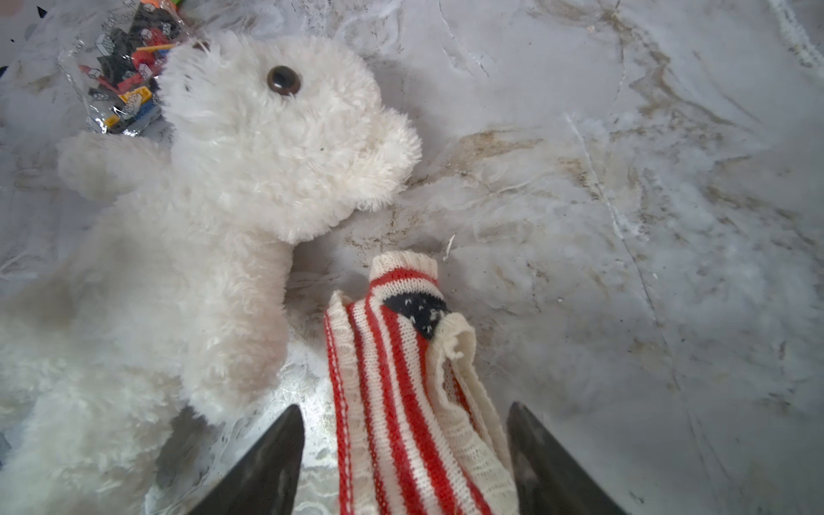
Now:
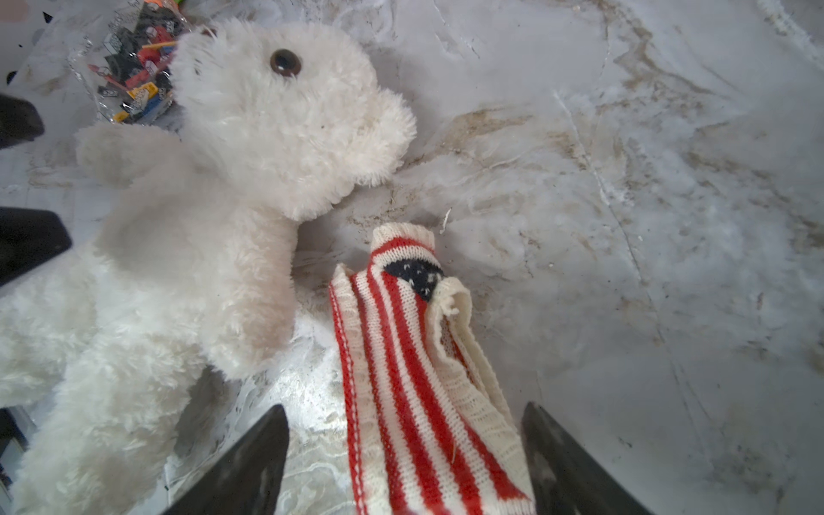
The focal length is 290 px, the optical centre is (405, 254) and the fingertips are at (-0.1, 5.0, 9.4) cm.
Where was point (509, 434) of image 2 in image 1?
[514, 494]
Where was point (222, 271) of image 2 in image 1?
[209, 302]
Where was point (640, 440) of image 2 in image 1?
[653, 496]
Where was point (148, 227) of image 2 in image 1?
[130, 251]
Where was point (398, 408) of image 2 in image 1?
[395, 459]
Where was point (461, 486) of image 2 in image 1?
out of view
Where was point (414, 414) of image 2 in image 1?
[412, 467]
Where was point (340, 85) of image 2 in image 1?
[341, 105]
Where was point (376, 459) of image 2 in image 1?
out of view
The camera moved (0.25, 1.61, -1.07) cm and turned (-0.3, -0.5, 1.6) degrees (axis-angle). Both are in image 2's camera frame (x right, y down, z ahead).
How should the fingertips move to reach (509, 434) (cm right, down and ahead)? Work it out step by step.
Match in image 1: (514, 494)
Lens distortion: small
Corrected for the turn = (514, 494) rotated by (0.3, 0.5, -1.6) degrees = (523, 489)
Disparity in y = 489 - 434 = 55 px
Pixels from centre = 489 - 254 = 235 px
Depth = (focal length * move down - pixels from centre * move ahead) / disparity = (290 * 1.61 - 235 * (-1.07)) / 55 = (466.9 - (-251.45)) / 55 = 718.35 / 55 = 13.1 cm
Right of the camera: about 4.7 cm
Down from the camera: about 7.6 cm
From the fingertips = (right, down, depth) - fingertips = (4.7, 7.6, 13.1) - (-0.1, 5.0, 9.4) = (4.8, 2.6, 3.7) cm
Between the fingers? no
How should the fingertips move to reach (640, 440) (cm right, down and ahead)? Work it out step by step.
Match in image 1: (653, 496)
Lens distortion: small
Corrected for the turn = (653, 496) rotated by (0.3, 0.5, -1.6) degrees = (663, 488)
Disparity in y = 488 - 440 = 48 px
Pixels from centre = 488 - 254 = 234 px
Depth = (focal length * move down - pixels from centre * move ahead) / disparity = (290 * 1.61 - 234 * (-1.07)) / 48 = (466.9 - (-250.38)) / 48 = 717.28 / 48 = 14.9 cm
Right of the camera: about 12.1 cm
Down from the camera: about 9.0 cm
From the fingertips = (right, down, depth) - fingertips = (12.1, 9.0, 14.9) - (-0.1, 5.0, 9.4) = (12.2, 4.0, 5.5) cm
Between the fingers? no
